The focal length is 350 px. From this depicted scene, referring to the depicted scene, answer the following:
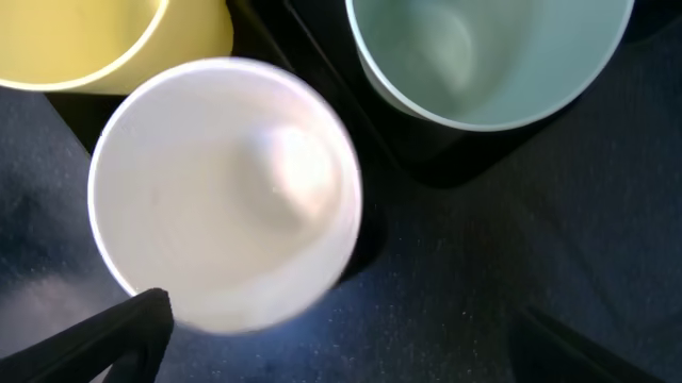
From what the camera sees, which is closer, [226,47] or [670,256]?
[226,47]

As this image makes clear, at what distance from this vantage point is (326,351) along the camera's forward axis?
19.0cm

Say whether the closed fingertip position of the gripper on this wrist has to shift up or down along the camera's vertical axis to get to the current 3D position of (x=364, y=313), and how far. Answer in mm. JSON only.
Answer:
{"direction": "down", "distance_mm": 30}

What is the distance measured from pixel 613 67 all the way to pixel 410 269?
142mm

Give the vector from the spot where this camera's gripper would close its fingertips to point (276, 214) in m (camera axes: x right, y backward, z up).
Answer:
(-0.028, -0.058, 0.026)

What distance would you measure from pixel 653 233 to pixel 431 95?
0.143 m

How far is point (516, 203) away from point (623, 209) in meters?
0.057

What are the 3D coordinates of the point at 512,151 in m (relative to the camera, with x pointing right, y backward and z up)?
(0.088, -0.178, 0.022)

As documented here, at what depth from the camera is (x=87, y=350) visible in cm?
6.6

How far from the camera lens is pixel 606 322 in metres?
0.196

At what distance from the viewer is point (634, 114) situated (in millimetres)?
174

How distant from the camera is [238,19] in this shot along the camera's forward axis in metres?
0.165

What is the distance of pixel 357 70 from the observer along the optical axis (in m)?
0.170

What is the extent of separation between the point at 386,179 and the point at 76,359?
0.468 ft

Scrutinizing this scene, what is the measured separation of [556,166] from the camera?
18.0 cm

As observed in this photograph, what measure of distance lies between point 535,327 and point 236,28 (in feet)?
0.552

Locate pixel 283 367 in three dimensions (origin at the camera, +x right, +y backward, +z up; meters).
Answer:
(-0.030, -0.191, -0.095)

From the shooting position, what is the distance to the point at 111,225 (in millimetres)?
92

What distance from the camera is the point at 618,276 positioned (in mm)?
191

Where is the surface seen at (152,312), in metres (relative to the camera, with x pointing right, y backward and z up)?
(-0.046, -0.086, -0.029)

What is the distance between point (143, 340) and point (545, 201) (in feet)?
0.615

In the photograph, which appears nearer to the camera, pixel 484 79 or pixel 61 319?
pixel 484 79

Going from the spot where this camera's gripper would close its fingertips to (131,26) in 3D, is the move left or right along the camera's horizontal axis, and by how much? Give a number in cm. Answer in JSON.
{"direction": "left", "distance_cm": 9.7}

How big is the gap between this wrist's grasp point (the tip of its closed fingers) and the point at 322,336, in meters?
0.101
